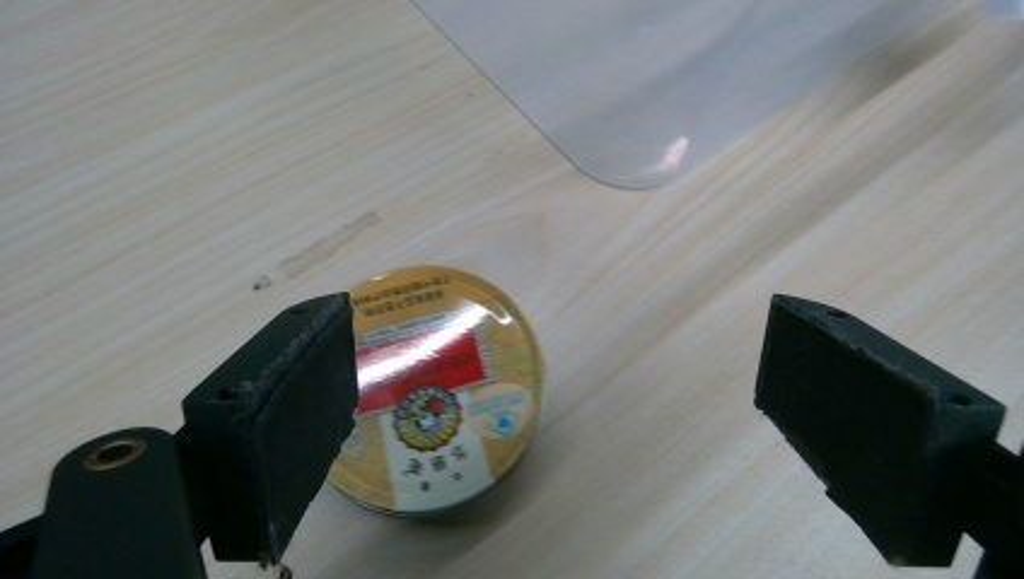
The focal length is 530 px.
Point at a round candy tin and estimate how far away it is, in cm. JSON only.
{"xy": [450, 365], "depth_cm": 14.6}
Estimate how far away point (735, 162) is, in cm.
20.7
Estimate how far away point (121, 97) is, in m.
0.22
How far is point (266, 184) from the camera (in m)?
0.20
